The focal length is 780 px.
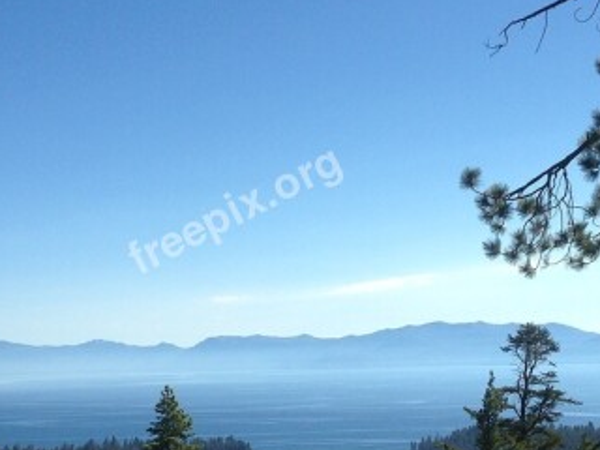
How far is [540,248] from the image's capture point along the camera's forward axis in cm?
622

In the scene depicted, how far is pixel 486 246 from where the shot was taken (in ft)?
20.9

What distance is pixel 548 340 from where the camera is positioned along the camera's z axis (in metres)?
20.9

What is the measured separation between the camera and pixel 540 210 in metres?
6.08
